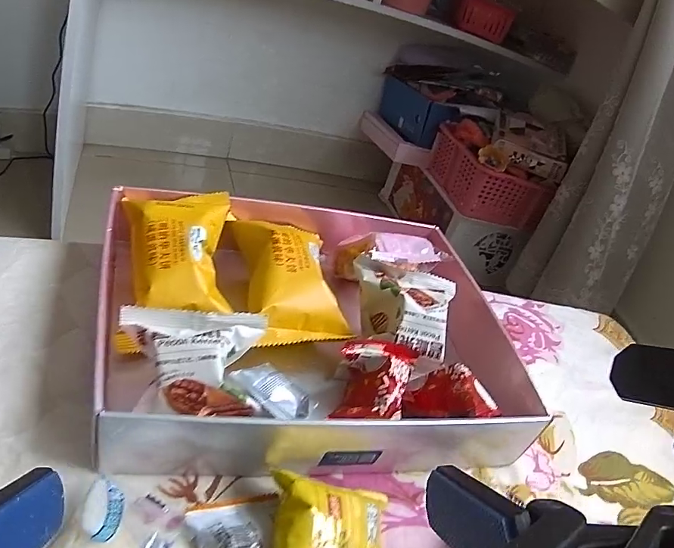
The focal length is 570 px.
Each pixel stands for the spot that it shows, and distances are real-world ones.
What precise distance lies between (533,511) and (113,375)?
24.3 centimetres

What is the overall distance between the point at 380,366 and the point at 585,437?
186mm

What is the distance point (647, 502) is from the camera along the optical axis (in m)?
0.344

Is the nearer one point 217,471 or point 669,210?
point 217,471

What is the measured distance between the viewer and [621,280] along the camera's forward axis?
0.972 meters

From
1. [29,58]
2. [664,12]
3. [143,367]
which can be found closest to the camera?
[143,367]

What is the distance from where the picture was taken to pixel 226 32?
41.57 inches

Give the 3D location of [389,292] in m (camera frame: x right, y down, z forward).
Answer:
(0.031, 0.011, 0.333)

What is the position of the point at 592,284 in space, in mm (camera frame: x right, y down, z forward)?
(452, 8, 923)

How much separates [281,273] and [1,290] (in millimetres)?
171

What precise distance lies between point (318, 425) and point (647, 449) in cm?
30.6

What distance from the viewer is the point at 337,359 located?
1.133 ft

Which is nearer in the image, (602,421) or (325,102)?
(602,421)

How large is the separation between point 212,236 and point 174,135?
2.954ft

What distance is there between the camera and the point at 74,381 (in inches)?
10.56

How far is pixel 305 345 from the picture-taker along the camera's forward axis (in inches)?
13.65

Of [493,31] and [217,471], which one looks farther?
[493,31]

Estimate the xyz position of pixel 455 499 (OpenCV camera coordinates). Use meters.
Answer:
(0.028, 0.050, 0.119)

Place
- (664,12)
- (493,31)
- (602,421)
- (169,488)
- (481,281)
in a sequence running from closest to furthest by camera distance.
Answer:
(169,488) → (602,421) → (664,12) → (493,31) → (481,281)

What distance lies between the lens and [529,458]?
0.339m

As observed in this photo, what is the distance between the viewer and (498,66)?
1131 millimetres

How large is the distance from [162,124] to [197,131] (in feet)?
0.259

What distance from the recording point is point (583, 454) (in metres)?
0.360
